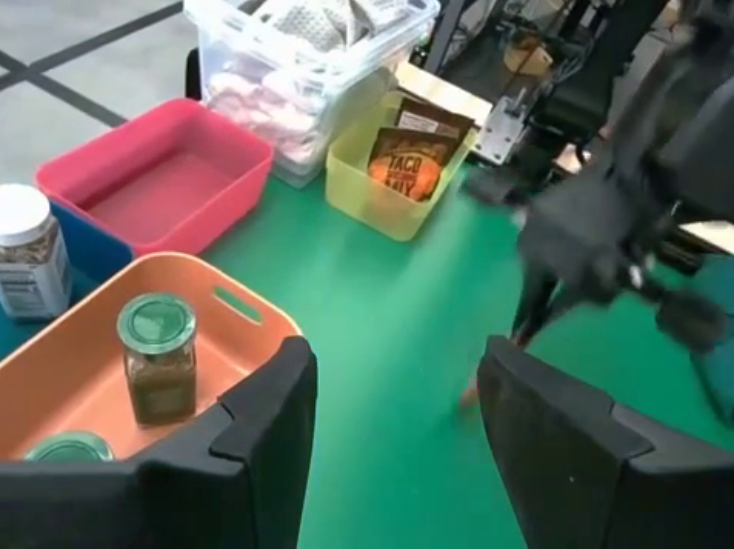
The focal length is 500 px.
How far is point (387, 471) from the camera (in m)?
0.392
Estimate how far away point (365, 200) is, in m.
0.540
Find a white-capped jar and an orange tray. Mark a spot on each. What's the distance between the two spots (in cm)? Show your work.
White-capped jar: at (22, 254), depth ≈ 34.1 cm
Orange tray: at (53, 392), depth ≈ 34.1 cm
Gap in the image plane ≈ 9.8 cm
Depth gap = 34.1 − 34.1 = 0.0 cm
Distance = √(gap in the image plane² + depth gap²) = √(9.8² + 0.0²) = 9.8 cm
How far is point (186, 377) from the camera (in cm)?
32.5
